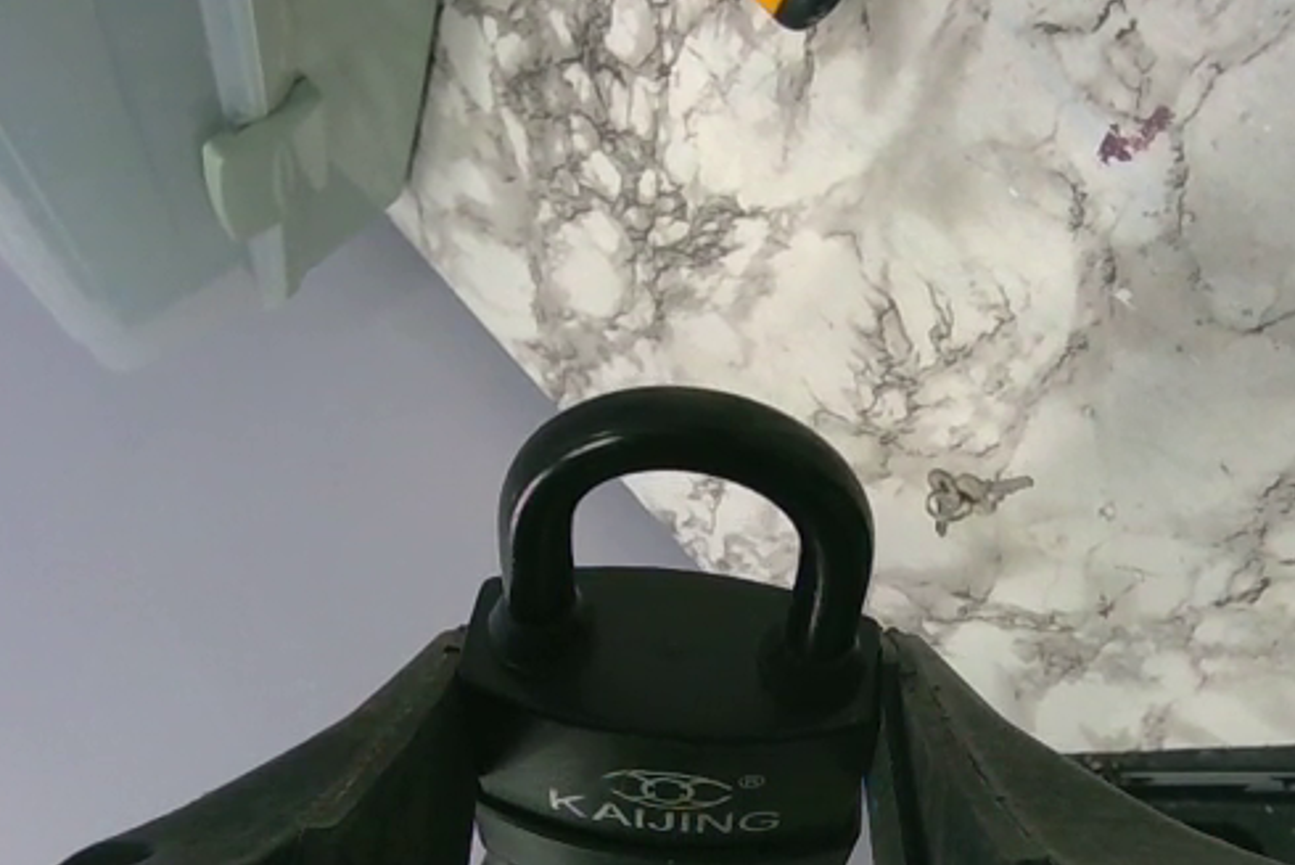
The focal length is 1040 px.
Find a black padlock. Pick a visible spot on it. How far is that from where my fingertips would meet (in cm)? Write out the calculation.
Where the fingertips would meet: at (696, 664), depth ~ 14.9 cm
Black padlock: at (672, 720), depth ~ 12.1 cm
Ahead = object depth - fingertip depth = 12.1 - 14.9 = -2.8 cm
Right of the fingertips ~ -0.2 cm
Down from the fingertips ~ 0.3 cm
Total distance = sqrt(ahead**2 + right**2 + down**2) = sqrt((-2.8)**2 + (-0.2)**2 + 0.3**2) = 2.8 cm
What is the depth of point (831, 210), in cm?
37.3
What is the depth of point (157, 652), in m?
0.69
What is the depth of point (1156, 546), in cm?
36.5
